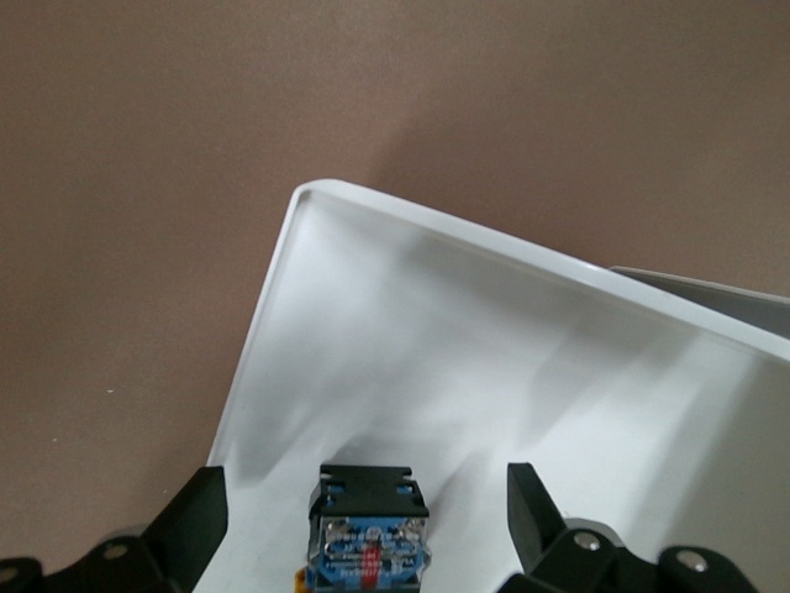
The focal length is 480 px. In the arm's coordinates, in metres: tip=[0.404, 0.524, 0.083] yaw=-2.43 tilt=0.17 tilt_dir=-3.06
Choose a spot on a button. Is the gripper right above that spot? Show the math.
Button: pixel (372, 533)
Going straight down, the gripper lands at: (366, 472)
Offset right in the picture ≈ 0.000 m
Offset up in the picture ≈ -0.004 m
Picture right, in the arm's axes = (cos(yaw), sin(yaw)) = (cos(-2.43), sin(-2.43)) = (-0.757, -0.653)
Picture up, in the arm's axes = (-sin(yaw), cos(yaw)) = (0.653, -0.757)
Move = offset right × picture right + offset up × picture up = 0.000 × (-0.757, -0.653) + (-0.004) × (0.653, -0.757) = (-0.003, 0.003) m
New position = tip + move = (0.404, 0.524) + (-0.003, 0.003) = (0.401, 0.527) m
Distance to move = √((-0.003)² + 0.003²) = 0.004 m
Lined up (within 0.02 m)? 0.004 < 0.02, so yes
